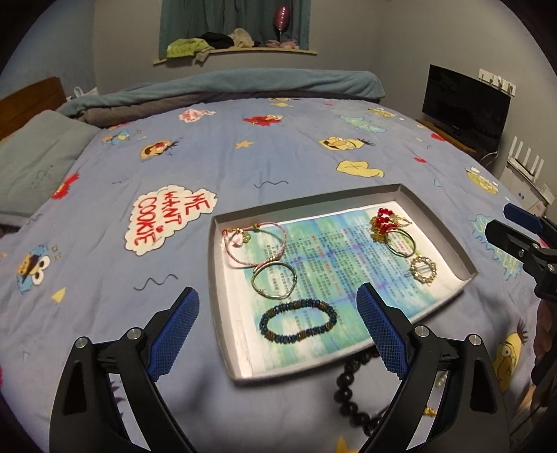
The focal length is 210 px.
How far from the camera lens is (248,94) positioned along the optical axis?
0.882m

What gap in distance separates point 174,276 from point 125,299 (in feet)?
0.237

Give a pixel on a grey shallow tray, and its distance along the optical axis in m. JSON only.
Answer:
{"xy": [223, 289], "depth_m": 0.212}

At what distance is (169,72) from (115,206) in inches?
77.43

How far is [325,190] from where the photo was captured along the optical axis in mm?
342

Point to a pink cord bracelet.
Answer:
[256,244]

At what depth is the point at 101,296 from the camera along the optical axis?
0.624 feet

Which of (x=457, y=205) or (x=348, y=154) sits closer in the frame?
(x=457, y=205)

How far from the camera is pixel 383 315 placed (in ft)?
0.268

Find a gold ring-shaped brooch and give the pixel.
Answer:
(423, 268)

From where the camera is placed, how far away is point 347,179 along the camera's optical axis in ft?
1.204

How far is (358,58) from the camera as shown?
1.705m

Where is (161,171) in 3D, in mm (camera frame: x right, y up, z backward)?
(-252, 126, -397)

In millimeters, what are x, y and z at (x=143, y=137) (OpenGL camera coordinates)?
(-441, 303, -553)

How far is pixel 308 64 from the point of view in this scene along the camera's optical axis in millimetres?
1728

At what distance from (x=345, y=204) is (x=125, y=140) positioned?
70.8 centimetres

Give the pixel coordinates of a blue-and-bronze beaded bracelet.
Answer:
(298, 321)

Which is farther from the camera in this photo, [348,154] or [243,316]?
[348,154]

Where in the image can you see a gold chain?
(383,220)

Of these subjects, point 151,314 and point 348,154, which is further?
point 348,154

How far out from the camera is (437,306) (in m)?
0.160

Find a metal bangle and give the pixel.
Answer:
(274, 282)

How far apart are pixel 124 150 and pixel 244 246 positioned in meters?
0.544
